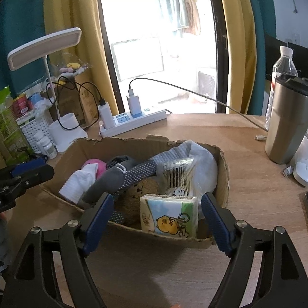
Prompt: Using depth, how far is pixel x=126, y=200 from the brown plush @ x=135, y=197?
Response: 0.015 m

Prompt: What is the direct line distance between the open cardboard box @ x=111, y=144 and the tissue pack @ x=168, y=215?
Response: 0.159 m

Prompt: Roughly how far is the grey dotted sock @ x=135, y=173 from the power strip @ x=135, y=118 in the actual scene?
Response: 0.220 m

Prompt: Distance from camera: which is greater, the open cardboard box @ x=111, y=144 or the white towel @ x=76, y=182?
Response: the open cardboard box

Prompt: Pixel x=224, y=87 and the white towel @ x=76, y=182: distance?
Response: 1.206 m

